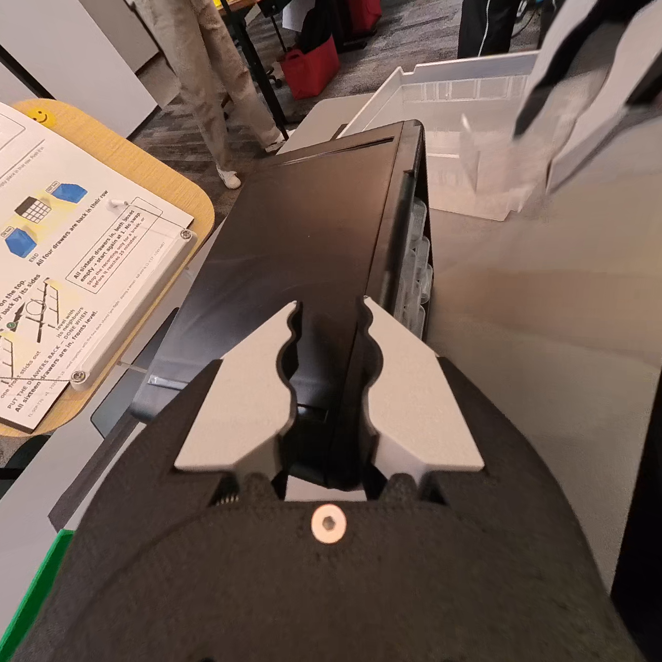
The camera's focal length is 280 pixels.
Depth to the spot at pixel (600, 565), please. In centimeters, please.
22.2 cm.
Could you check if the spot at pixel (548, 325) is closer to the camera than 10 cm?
No.
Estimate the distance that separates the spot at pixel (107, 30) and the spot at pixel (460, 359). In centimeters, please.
563.7 cm.
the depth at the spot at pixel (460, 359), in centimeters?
33.1 cm.
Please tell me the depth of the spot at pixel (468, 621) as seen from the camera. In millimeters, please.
39 mm.
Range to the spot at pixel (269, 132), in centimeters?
203.9 cm.
